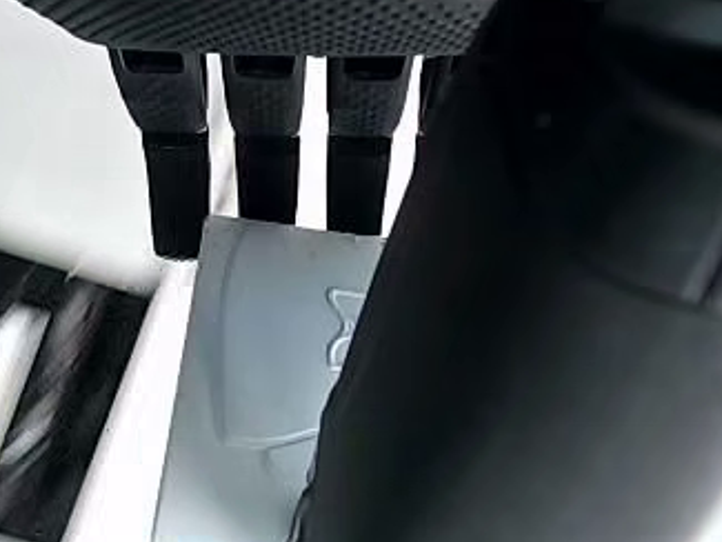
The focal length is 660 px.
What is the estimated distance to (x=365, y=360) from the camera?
2.76 inches

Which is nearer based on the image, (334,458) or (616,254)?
(616,254)

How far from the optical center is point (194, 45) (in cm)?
9.2

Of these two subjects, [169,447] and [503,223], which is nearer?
[503,223]

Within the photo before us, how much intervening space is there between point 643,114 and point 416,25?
0.136 feet

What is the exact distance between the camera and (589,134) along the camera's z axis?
1.95 inches

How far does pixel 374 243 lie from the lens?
129mm

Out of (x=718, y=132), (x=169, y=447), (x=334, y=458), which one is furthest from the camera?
(x=169, y=447)

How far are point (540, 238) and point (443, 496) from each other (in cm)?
2.6

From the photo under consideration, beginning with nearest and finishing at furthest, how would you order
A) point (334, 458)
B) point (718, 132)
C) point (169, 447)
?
1. point (718, 132)
2. point (334, 458)
3. point (169, 447)

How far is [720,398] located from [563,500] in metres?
0.02

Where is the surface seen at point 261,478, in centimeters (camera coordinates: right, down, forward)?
(-1.7, 3.4, 11.0)

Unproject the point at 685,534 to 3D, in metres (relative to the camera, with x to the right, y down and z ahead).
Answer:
(0.029, 0.024, 0.064)

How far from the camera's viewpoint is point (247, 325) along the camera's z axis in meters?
0.12

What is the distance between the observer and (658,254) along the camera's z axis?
50 millimetres

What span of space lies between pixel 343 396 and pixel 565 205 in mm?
35

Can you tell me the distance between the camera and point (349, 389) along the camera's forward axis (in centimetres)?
7.3

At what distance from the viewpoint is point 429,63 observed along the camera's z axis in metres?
0.12

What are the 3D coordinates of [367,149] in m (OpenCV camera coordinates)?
(0.002, -0.027, 0.149)

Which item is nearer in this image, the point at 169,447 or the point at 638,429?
the point at 638,429

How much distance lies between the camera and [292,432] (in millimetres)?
113

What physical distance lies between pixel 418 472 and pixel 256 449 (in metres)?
0.06

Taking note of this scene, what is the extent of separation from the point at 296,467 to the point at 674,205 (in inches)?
3.13
